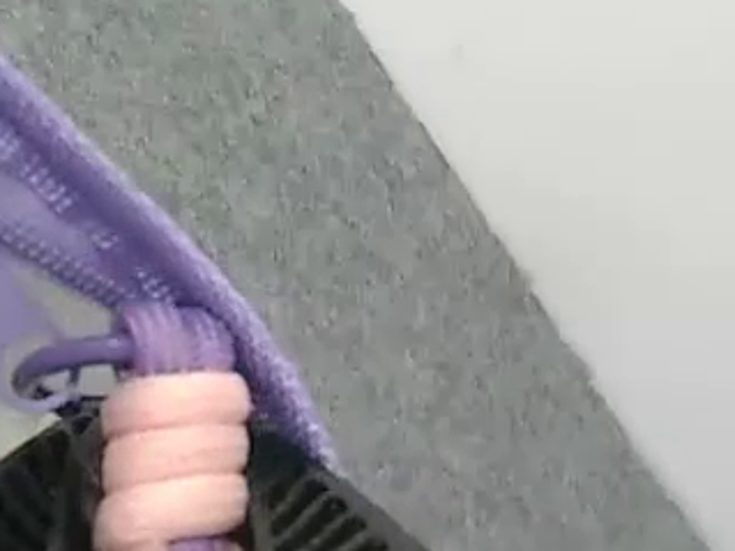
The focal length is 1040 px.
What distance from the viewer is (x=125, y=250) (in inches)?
4.50

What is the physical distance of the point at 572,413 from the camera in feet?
1.561

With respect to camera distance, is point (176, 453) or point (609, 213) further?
point (609, 213)

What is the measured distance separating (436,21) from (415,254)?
138mm

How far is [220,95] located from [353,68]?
0.274ft

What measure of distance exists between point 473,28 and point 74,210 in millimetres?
426

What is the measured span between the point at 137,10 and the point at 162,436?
33.1 cm

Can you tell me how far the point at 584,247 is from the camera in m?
0.532

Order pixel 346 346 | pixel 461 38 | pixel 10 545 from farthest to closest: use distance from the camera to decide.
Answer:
pixel 461 38 → pixel 346 346 → pixel 10 545

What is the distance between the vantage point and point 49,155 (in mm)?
110

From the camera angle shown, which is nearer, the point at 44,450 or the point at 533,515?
the point at 44,450

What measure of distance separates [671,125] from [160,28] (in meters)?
0.235

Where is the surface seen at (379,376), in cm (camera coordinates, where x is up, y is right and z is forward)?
(-4.0, 0.4, 41.1)

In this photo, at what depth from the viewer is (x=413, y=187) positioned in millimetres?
470

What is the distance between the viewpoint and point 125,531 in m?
0.102

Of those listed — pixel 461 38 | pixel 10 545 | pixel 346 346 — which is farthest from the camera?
pixel 461 38

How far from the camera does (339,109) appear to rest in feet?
1.507

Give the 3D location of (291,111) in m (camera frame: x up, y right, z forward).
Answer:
(0.070, -0.032, 0.439)

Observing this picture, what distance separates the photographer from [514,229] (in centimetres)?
54.2

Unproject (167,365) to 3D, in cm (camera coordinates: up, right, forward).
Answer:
(-1.0, -2.2, 11.1)

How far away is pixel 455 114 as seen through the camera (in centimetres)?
53.5

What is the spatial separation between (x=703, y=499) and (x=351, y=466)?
0.794 ft
